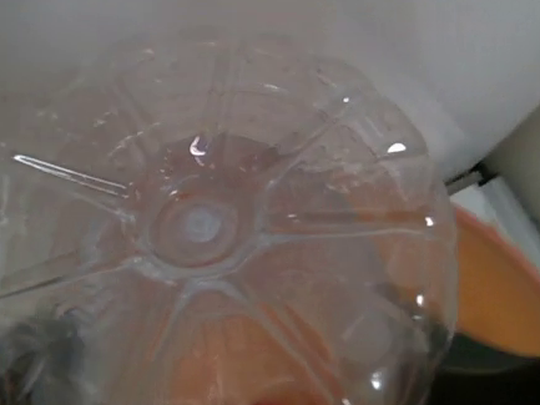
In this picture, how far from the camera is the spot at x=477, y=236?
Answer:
roughly 24.6 centimetres
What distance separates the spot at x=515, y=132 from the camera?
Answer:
roughly 54.9 centimetres
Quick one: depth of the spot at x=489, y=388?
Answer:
roughly 8.1 centimetres
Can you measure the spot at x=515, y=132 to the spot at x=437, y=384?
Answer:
roughly 51.7 centimetres
